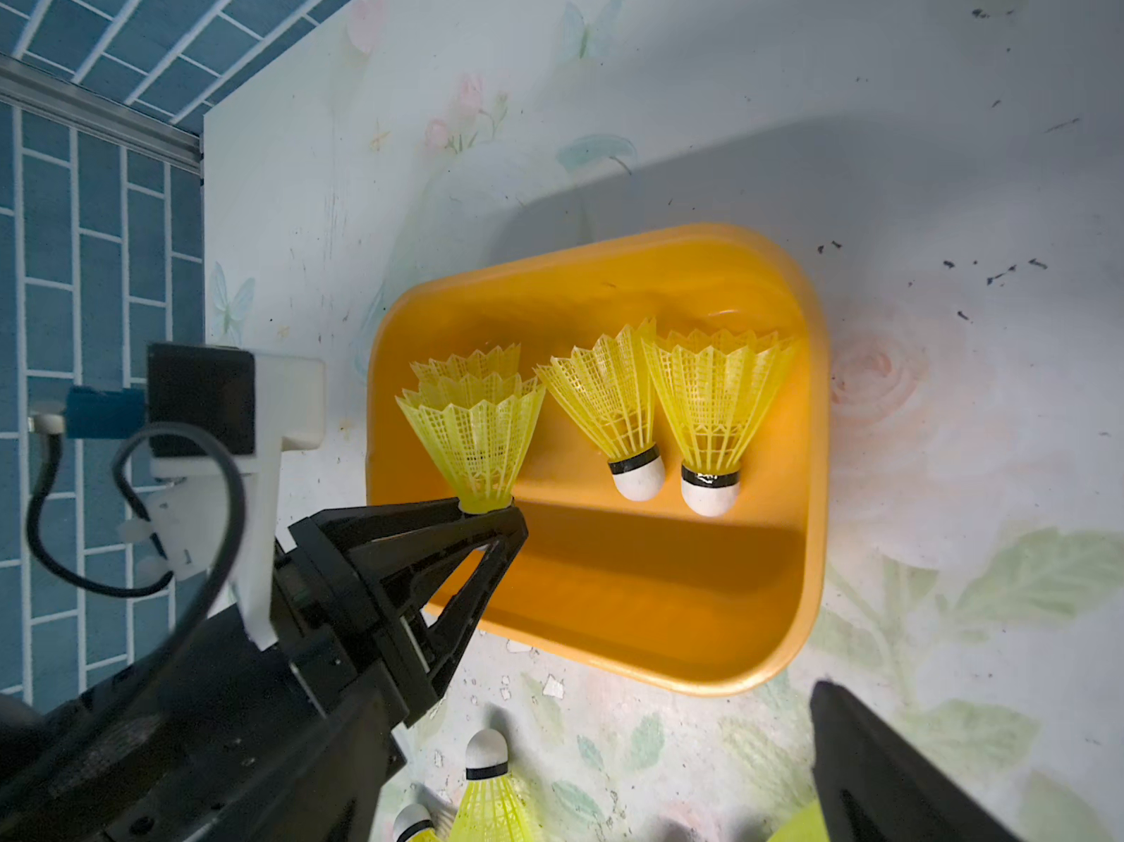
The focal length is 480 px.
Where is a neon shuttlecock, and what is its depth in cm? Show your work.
Location: (472, 415)
Opposite edges: (429, 454), (541, 386)
Size in the image = √((541 - 429)² + (454 - 386)²) = 131 px
Real size ≈ 5.7 cm
Distance = focal length × real size / size in the image = 480 × 5.7 / 131 = 20.9 cm
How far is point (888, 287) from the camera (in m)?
0.202
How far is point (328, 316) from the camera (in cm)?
43.1
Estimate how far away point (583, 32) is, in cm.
28.5
